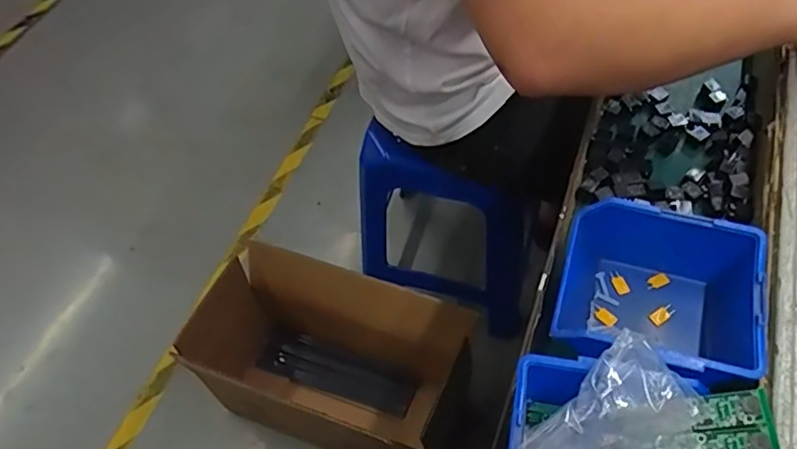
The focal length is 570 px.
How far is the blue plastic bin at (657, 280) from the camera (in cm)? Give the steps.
Edge pixels: (561, 273), (766, 316)
Actual span ≈ 15.7 cm
Span in pixels = √((766 − 561)² + (316 − 273)²) = 209 px
Distance = focal length × actual span ÷ span in pixels = 570 × 15.7 ÷ 209 = 42.8 cm
